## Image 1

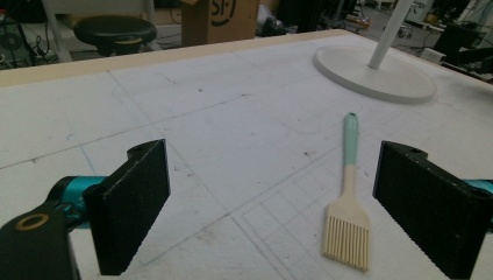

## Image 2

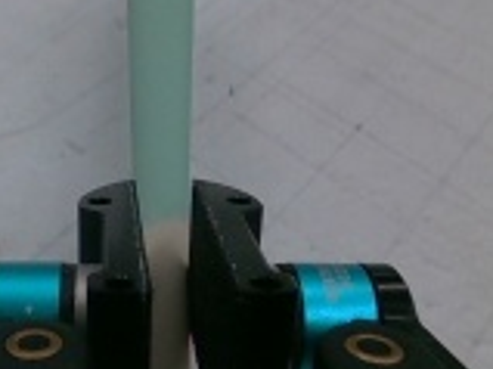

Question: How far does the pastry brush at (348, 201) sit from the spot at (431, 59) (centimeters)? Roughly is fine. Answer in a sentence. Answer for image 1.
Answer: The distance from the spot at (431, 59) to the pastry brush at (348, 201) is 322 cm.

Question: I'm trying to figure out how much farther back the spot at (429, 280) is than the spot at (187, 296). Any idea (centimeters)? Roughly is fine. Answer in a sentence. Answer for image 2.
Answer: The spot at (429, 280) is more remote from the camera than the spot at (187, 296) by 5 cm.

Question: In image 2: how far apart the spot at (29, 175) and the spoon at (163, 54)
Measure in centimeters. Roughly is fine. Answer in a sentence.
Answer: Between the spot at (29, 175) and the spoon at (163, 54), the distance is 4 cm.

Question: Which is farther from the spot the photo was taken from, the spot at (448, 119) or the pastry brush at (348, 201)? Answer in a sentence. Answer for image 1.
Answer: For the spot at (448, 119) versus the pastry brush at (348, 201), the deeper object is the spot at (448, 119).

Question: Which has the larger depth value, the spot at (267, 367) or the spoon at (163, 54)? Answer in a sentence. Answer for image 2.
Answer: Seen from the camera, of the spot at (267, 367) and the spoon at (163, 54) the further one is the spoon at (163, 54).

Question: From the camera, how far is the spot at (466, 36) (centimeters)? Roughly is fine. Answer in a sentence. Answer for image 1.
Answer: The range from the camera to the spot at (466, 36) is 251 cm.

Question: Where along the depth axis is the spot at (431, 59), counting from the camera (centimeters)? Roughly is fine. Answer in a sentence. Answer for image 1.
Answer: Measured from the camera, the spot at (431, 59) is 266 cm away.

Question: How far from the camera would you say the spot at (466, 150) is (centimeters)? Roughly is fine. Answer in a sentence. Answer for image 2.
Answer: The camera is separated from the spot at (466, 150) by 19 cm.

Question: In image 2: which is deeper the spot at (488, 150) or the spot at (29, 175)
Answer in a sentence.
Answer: Between the spot at (29, 175) and the spot at (488, 150), the one that lies farther from the camera is the spot at (488, 150).

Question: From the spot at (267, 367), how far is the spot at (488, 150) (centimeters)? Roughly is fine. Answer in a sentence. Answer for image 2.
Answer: From the spot at (267, 367) to the spot at (488, 150) it is 13 cm.

